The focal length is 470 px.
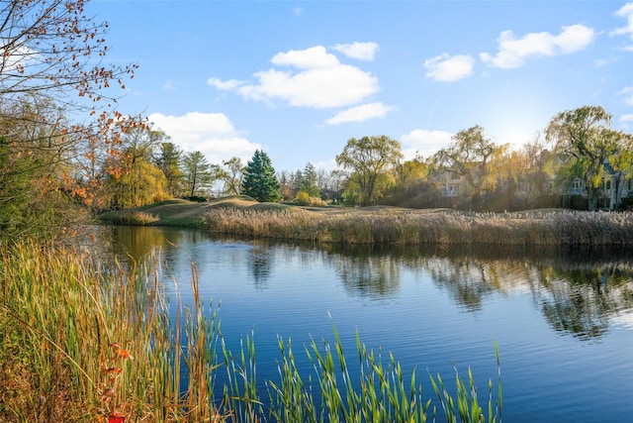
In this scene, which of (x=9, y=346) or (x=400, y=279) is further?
(x=400, y=279)

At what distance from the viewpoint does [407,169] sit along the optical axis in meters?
51.3

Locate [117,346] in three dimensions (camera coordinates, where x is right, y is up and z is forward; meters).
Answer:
(-1.17, -0.79, 2.73)

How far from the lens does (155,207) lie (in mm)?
41031

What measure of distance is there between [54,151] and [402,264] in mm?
11174

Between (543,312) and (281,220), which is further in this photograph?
(281,220)

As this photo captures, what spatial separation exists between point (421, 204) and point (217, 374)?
43.0 m

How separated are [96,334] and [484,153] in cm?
4301

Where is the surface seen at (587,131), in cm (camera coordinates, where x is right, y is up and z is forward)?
(2002, 593, 3444)

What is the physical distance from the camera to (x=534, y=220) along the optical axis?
2144cm

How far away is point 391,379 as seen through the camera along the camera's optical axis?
211 inches

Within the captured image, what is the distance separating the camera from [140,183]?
39.3m

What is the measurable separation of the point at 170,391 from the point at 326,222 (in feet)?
63.7

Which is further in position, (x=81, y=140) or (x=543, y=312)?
(x=543, y=312)

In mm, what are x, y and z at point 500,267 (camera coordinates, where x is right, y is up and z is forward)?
(6061, -1852, 15289)

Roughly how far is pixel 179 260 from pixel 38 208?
663 centimetres

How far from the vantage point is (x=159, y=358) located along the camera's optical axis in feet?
13.3

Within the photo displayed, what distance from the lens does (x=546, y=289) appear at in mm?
11844

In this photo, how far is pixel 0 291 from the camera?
210 inches

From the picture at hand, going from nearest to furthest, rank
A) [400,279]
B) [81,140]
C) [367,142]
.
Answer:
[81,140] < [400,279] < [367,142]

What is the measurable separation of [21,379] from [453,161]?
43533 millimetres

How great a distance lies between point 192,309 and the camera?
828cm

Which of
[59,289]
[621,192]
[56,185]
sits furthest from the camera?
[621,192]
